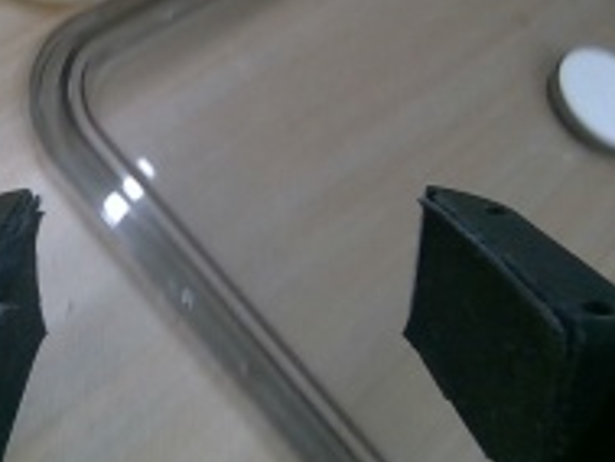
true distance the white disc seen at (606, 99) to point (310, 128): 10 centimetres.
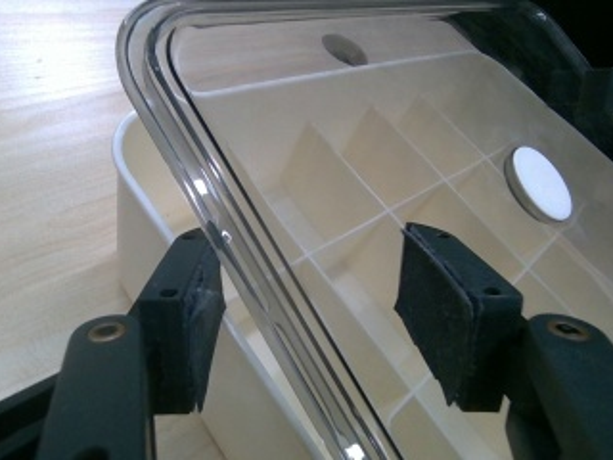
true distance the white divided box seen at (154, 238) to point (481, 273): 8 centimetres.
